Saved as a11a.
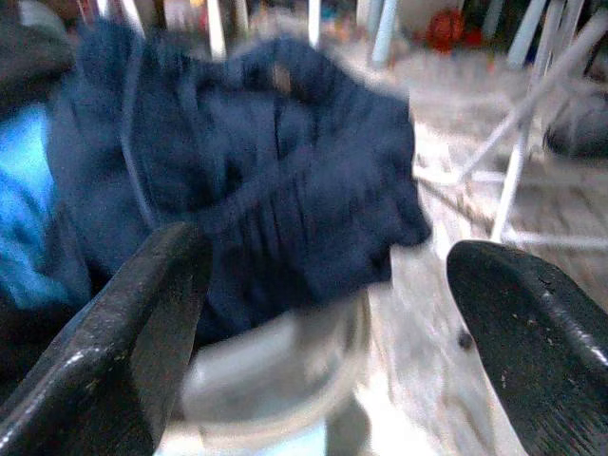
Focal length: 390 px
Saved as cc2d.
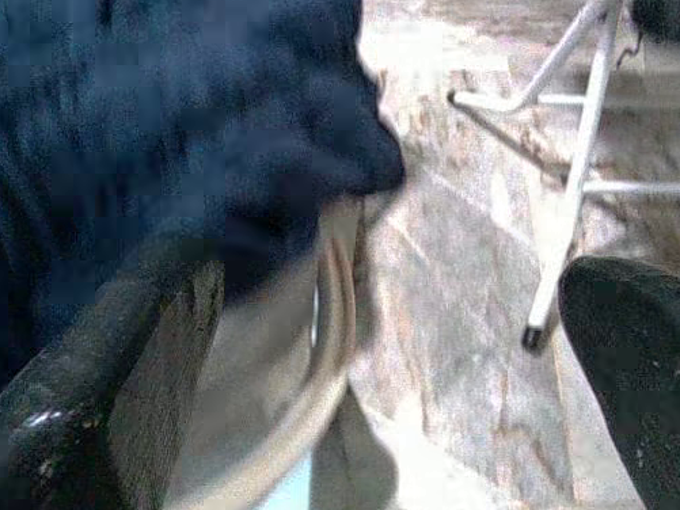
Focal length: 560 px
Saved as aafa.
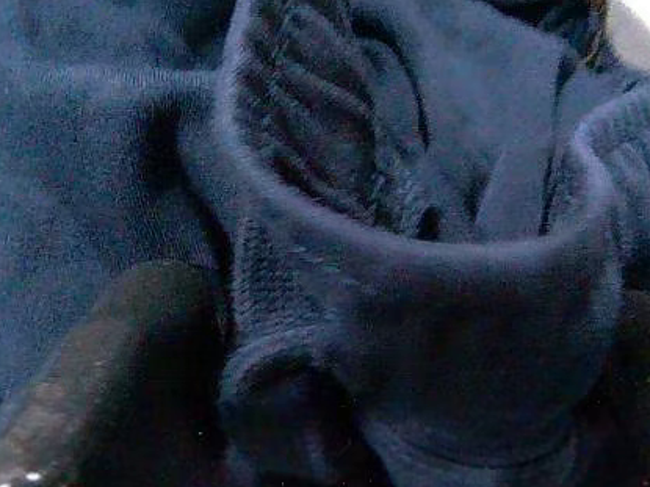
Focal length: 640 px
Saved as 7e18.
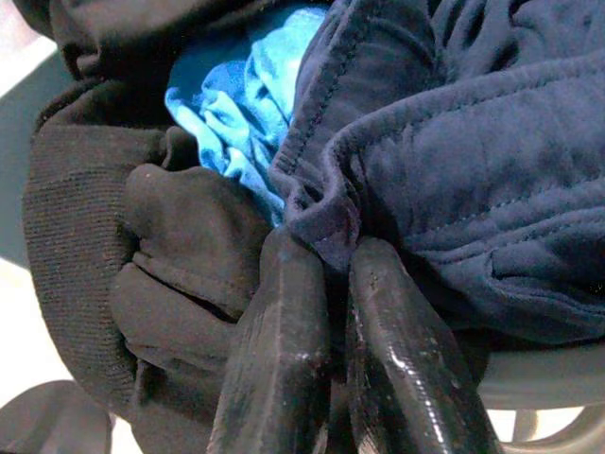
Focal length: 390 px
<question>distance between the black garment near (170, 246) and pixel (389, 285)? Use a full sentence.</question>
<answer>The distance separating the black garment near (170, 246) and pixel (389, 285) is roughly 7cm.</answer>
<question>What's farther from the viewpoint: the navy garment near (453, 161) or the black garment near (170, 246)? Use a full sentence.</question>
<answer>Checking the navy garment near (453, 161) against the black garment near (170, 246), the farther from the camera turns out to be the black garment.</answer>
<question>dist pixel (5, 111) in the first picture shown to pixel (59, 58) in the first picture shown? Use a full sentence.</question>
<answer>A straight line from pixel (5, 111) in the first picture shown to pixel (59, 58) in the first picture shown would be 5cm long.</answer>
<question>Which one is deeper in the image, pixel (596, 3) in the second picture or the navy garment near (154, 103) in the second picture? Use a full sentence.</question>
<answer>Comparing pixel (596, 3) in the second picture and the navy garment near (154, 103) in the second picture, the more distant object is pixel (596, 3) in the second picture.</answer>
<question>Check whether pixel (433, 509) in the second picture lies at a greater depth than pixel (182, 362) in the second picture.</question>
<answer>yes</answer>
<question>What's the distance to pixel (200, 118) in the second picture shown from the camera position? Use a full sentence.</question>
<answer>The depth at pixel (200, 118) in the second picture shown is 14cm.</answer>
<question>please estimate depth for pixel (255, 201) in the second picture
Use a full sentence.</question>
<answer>Pixel (255, 201) in the second picture is at a depth of 14cm.</answer>
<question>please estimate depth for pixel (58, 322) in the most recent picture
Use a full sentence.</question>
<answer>The depth of pixel (58, 322) in the most recent picture is 12cm.</answer>
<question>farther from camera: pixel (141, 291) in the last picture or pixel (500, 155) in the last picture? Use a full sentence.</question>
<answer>Between pixel (141, 291) in the last picture and pixel (500, 155) in the last picture, the greater distance from the camera belongs to pixel (141, 291) in the last picture.</answer>
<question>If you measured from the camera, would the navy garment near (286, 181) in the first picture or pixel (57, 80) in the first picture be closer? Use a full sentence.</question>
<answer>In the depth comparison of the navy garment near (286, 181) in the first picture and pixel (57, 80) in the first picture, the closer one is the navy garment near (286, 181) in the first picture.</answer>
